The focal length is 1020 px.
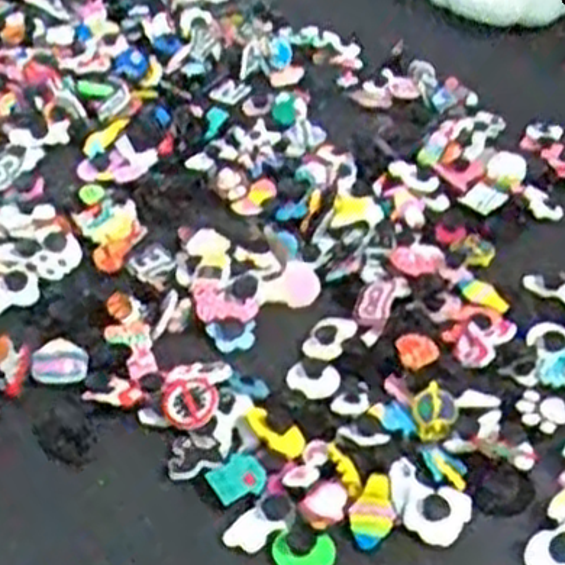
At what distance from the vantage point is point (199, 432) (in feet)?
1.446

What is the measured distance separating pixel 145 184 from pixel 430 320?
0.631ft

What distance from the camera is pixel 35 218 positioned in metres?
0.555

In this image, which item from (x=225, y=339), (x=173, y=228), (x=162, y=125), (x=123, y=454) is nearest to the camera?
(x=123, y=454)

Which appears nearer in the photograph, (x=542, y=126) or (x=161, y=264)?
(x=161, y=264)

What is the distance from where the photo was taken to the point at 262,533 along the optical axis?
1.334 ft

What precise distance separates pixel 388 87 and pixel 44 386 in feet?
1.157

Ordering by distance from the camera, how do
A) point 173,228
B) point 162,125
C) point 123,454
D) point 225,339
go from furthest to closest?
point 162,125 > point 173,228 > point 225,339 > point 123,454

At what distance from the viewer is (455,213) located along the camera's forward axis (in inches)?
23.11

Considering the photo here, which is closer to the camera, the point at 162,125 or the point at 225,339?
the point at 225,339

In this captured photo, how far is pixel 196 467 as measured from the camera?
42.8 cm

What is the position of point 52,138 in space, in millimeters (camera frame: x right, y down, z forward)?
(-143, -90, 628)

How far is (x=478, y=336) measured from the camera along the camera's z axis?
49.3 centimetres

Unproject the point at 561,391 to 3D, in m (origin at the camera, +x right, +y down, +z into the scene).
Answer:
(0.129, 0.050, 0.472)

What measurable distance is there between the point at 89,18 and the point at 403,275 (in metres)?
0.362

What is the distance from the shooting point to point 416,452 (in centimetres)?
43.7

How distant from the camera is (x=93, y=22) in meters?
0.752

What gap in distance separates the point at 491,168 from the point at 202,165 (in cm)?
17.7

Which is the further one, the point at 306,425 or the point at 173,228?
the point at 173,228

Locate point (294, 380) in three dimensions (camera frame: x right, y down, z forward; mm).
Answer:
(6, 46, 477)

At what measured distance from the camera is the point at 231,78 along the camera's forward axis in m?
0.694

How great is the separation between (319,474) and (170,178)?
0.238 meters
